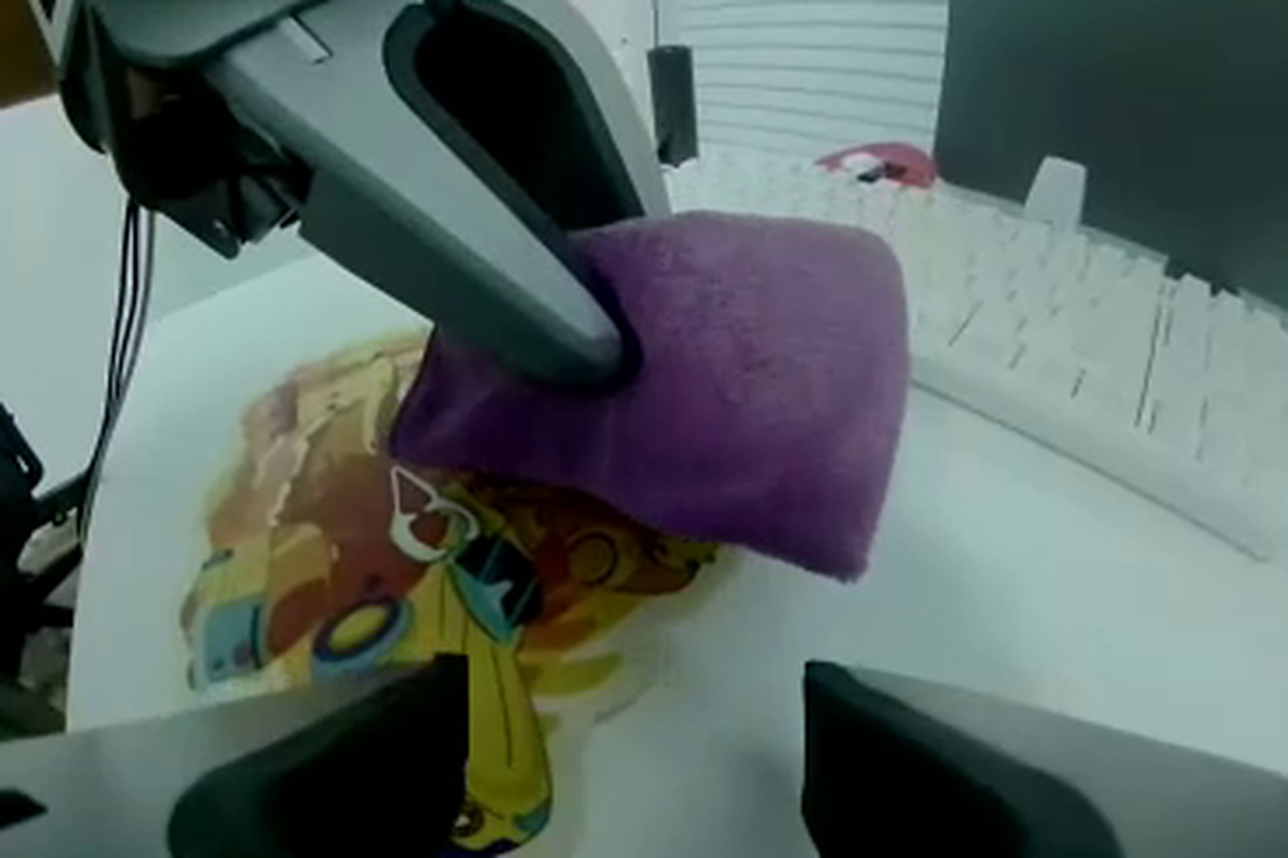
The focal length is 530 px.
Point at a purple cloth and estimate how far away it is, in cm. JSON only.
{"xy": [733, 383], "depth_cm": 11.4}
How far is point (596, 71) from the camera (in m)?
0.135
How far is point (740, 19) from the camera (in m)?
0.489
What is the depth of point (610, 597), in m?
0.137
